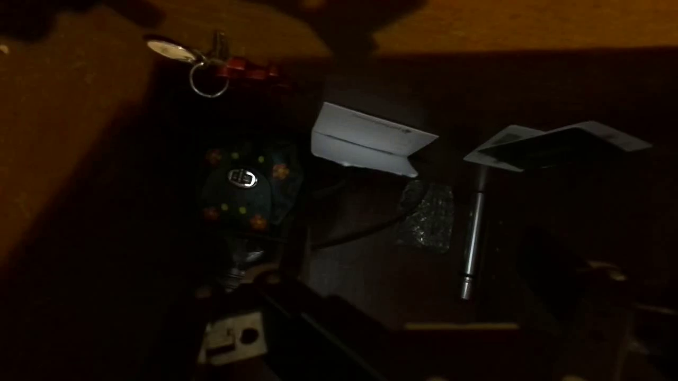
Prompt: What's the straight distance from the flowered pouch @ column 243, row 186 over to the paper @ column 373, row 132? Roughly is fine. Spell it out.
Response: Twelve centimetres.

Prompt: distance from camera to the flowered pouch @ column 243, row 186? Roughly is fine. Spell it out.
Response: Thirty-four centimetres.

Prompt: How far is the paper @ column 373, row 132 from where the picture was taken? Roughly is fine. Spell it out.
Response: Thirty-two centimetres.

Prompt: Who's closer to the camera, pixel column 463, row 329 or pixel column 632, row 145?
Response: Pixel column 463, row 329.

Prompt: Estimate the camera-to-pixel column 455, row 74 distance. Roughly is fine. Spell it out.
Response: Twenty-one centimetres.

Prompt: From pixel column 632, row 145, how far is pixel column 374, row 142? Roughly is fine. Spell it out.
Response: Eighteen centimetres.

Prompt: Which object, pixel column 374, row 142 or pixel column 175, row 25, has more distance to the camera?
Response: Pixel column 374, row 142.

